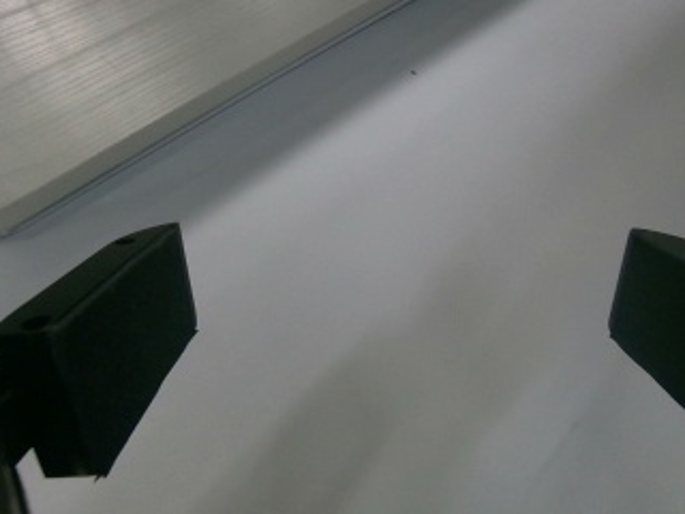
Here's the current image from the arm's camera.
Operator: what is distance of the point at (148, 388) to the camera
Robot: 0.08 m
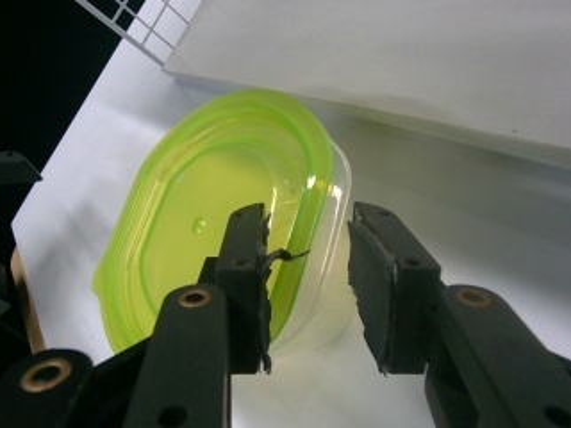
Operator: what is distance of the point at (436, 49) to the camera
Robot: 0.16 m
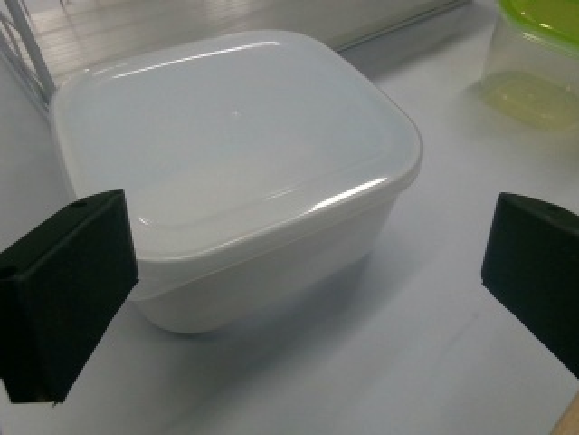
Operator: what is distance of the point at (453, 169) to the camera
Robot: 0.23 m
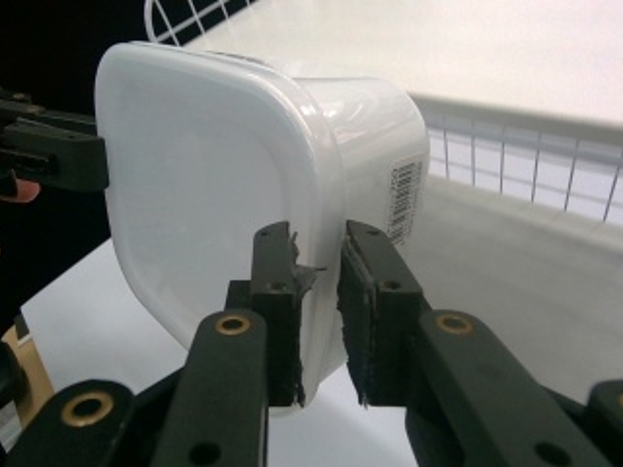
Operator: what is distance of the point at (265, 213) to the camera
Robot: 0.14 m
